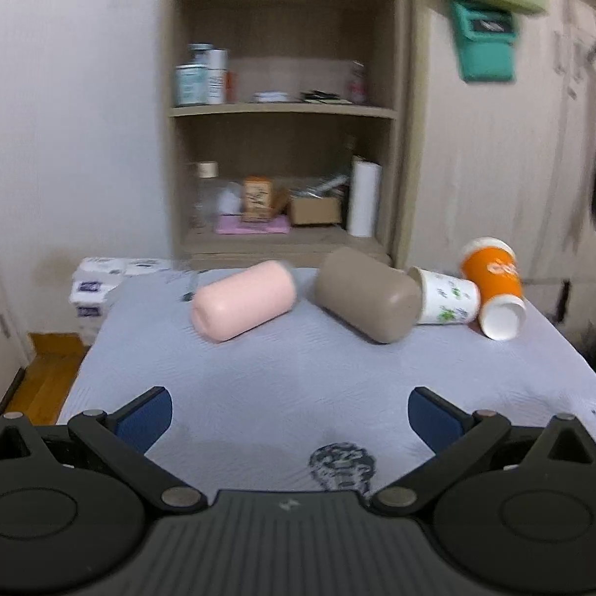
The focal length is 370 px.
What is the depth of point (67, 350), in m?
1.381
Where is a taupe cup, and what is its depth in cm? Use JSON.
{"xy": [366, 301], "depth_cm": 36.8}
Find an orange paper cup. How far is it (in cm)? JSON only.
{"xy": [495, 291], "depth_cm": 38.6}
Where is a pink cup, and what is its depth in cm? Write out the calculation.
Location: (244, 307)
Edge pixels: (191, 322), (293, 281)
Apparent size = √((293 - 191)² + (322 - 281)²) = 110 px
Physical size ≈ 11.8 cm
Distance from the camera = focal length · physical size / apparent size = 370 · 11.8 / 110 = 39.7 cm
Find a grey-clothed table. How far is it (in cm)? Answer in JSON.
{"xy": [282, 375], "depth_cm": 34.1}
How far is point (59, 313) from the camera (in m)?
1.290
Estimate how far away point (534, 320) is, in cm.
43.0
